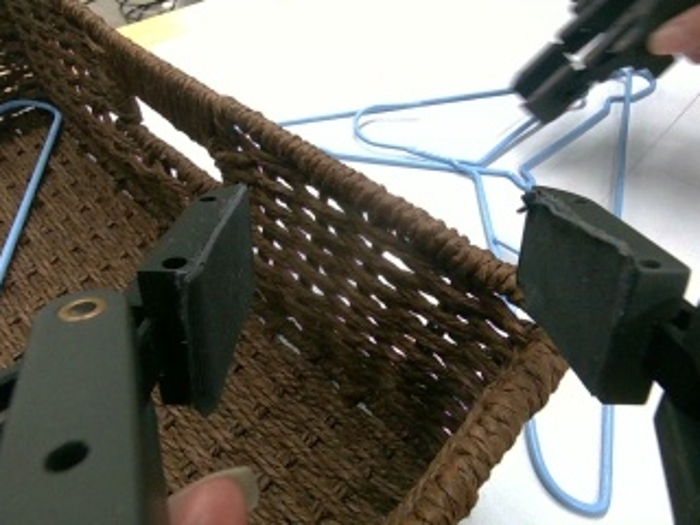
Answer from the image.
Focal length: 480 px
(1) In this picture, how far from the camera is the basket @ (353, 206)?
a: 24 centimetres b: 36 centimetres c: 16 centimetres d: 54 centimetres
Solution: c
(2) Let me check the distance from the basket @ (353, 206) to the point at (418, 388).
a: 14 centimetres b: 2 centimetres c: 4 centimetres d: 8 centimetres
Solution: d
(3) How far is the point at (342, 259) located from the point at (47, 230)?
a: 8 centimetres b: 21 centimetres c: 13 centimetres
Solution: b
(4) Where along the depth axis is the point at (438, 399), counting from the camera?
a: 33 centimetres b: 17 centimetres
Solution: b
